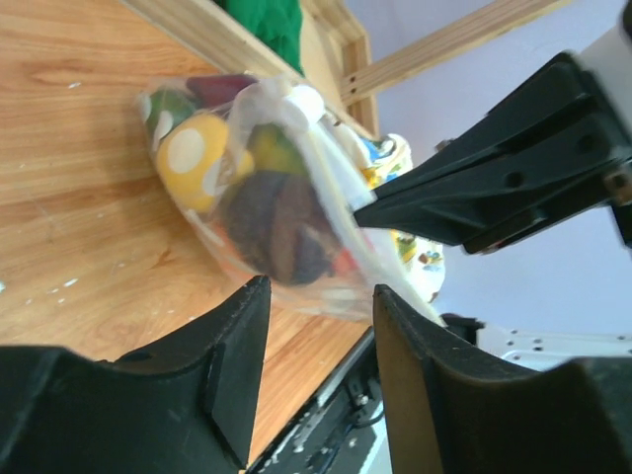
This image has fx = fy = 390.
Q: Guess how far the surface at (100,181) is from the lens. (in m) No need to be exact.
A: 0.29 m
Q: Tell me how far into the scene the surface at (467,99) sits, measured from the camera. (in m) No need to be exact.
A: 0.70 m
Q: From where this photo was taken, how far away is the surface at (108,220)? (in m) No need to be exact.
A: 0.29 m
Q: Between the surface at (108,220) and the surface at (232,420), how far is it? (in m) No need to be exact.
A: 0.25 m
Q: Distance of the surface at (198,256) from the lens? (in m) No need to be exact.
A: 0.35 m
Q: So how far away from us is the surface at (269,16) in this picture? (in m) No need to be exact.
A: 0.46 m
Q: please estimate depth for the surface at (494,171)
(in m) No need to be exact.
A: 0.19 m
